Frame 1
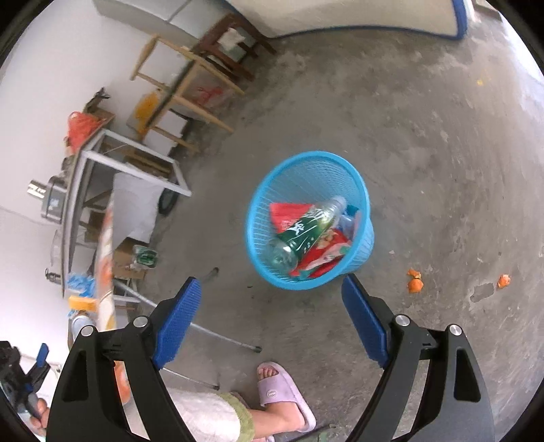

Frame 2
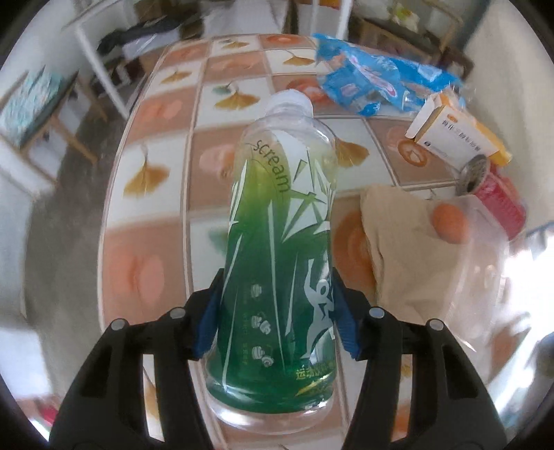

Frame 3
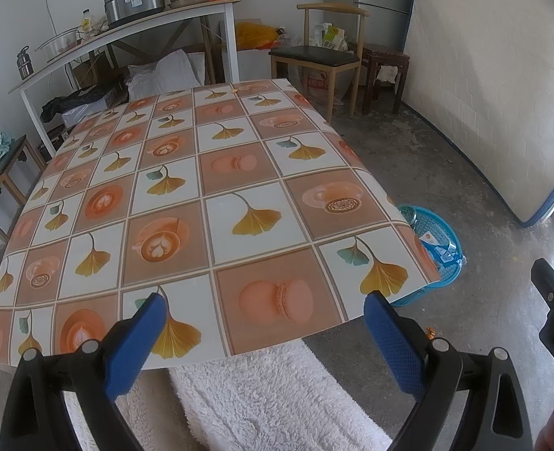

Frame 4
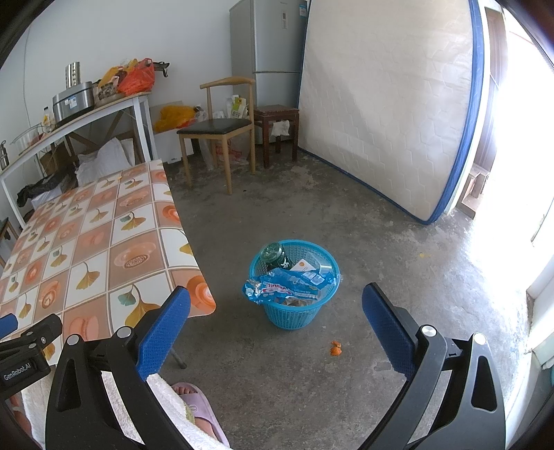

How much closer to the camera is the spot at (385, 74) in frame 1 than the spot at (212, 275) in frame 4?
32.3 cm
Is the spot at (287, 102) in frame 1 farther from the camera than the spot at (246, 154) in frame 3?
yes
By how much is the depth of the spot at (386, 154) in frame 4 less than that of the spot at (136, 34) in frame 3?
25.8 cm
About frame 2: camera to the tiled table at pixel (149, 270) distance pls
14.3 cm
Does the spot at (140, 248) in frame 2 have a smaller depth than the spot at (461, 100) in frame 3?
yes
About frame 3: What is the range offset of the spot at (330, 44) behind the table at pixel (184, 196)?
125.7 cm
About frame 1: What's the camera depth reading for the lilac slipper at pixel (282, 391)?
43.1 cm
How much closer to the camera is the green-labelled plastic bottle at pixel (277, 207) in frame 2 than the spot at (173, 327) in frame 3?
7.5 cm
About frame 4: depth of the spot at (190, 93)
180.7 cm
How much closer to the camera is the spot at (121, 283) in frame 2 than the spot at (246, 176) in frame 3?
16.3 cm
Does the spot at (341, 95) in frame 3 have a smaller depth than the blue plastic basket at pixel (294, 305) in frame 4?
no
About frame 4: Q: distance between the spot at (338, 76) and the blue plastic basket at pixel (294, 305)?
154.2 cm
